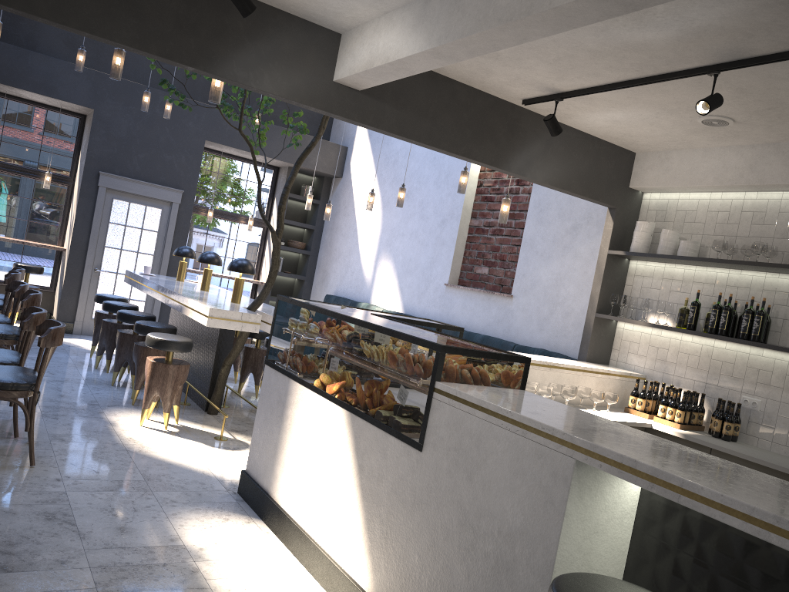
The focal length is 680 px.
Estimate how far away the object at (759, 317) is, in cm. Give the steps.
Opposite edges: (765, 298), (756, 342)
True span ≈ 31.5 cm
Apparent span = √((765 - 756)² + (342 - 298)²) = 45 px
Depth = focal length × true span / apparent span = 680 × 31.5 / 45 = 476.0 cm
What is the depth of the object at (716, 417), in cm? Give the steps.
Opposite edges: (719, 397), (714, 436)
True span ≈ 29.1 cm
Apparent span = √((719 - 714)² + (436 - 397)²) = 39 px
Depth = focal length × true span / apparent span = 680 × 29.1 / 39 = 507.4 cm
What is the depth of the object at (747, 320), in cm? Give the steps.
Opposite edges: (753, 296), (742, 339)
True span ≈ 31.7 cm
Apparent span = √((753 - 742)² + (339 - 296)²) = 44 px
Depth = focal length × true span / apparent span = 680 × 31.7 / 44 = 489.9 cm
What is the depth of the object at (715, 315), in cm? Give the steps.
Opposite edges: (719, 292), (711, 334)
True span ≈ 31.9 cm
Apparent span = √((719 - 711)² + (334 - 292)²) = 43 px
Depth = focal length × true span / apparent span = 680 × 31.9 / 43 = 504.5 cm
